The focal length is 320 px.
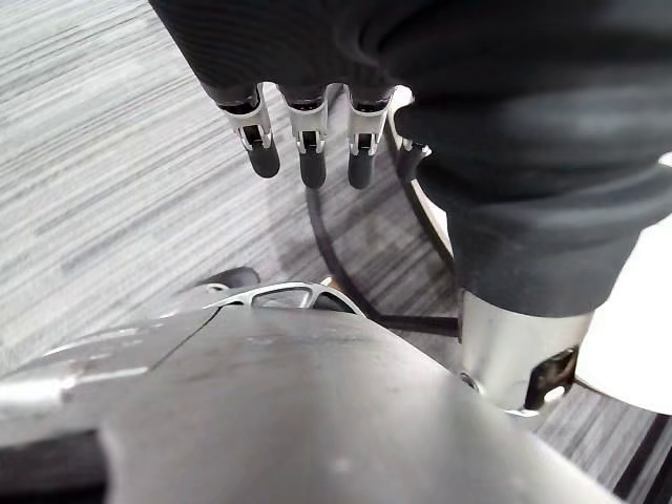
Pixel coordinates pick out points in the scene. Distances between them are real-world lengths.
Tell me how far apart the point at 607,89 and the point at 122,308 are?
0.634m

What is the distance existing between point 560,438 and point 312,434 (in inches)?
34.08

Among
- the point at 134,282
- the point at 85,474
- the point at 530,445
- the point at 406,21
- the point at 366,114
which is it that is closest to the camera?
the point at 406,21

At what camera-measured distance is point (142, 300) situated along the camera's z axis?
1.744ft

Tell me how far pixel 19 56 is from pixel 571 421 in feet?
4.229

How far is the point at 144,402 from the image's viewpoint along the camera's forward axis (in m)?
0.105

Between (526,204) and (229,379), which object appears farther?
(229,379)

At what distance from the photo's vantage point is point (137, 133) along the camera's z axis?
55.4cm

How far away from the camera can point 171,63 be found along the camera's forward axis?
580mm

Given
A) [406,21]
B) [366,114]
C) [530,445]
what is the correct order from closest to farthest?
[406,21]
[530,445]
[366,114]

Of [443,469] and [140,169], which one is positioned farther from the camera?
[140,169]

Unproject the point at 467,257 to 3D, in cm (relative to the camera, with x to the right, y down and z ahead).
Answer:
(3.0, -0.1, 7.9)

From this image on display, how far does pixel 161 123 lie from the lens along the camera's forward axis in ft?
1.857

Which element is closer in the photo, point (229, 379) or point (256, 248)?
point (229, 379)

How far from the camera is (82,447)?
8.6 cm

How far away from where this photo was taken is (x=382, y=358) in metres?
0.130

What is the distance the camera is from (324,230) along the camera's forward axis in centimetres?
62.1

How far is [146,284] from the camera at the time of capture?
0.535m

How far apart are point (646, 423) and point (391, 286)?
2.461 feet

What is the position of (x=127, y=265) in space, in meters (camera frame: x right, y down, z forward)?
(-0.362, 0.006, 0.531)

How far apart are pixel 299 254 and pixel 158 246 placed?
0.792ft

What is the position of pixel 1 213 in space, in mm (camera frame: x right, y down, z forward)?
(-538, -75, 492)

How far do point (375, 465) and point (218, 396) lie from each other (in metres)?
0.058
